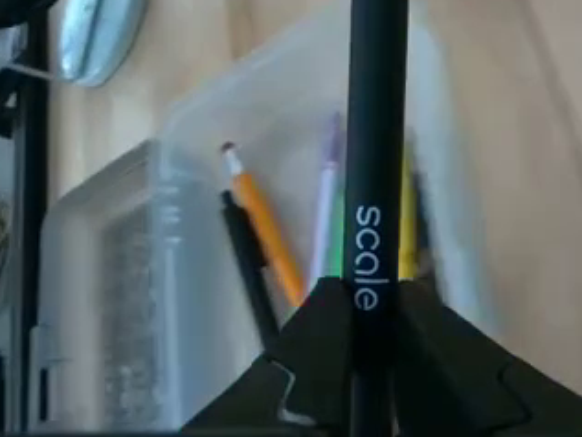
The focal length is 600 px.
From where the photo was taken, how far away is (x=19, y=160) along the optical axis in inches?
17.94

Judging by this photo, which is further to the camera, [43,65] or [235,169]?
[43,65]

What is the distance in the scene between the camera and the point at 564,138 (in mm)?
176

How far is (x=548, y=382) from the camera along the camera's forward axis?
6.8 cm

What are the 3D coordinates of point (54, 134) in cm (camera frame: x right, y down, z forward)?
(-17.8, -6.3, 45.3)

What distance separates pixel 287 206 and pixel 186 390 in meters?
0.085

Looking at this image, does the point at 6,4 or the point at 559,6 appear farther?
the point at 6,4

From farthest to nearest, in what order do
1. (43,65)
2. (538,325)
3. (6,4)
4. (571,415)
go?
(43,65), (6,4), (538,325), (571,415)

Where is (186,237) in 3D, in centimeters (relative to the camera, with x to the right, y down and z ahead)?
(-4.5, 0.8, 26.1)

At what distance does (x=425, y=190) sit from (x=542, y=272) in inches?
1.89

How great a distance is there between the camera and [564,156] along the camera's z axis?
176 millimetres

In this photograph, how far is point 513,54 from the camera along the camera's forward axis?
7.59 inches

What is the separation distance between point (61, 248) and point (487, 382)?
1.130 ft

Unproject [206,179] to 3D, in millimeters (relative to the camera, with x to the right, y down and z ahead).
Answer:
(-38, -18, 274)

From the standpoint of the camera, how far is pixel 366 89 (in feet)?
0.327

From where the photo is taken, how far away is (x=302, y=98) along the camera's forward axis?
0.245 m

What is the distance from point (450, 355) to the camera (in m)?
0.075

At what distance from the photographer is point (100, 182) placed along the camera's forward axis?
33.9 cm

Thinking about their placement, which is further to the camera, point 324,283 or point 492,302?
point 492,302

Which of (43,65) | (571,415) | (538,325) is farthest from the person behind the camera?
(43,65)

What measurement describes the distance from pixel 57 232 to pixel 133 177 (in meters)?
0.080

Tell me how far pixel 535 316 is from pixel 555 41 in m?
0.086

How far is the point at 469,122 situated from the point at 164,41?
0.728 feet
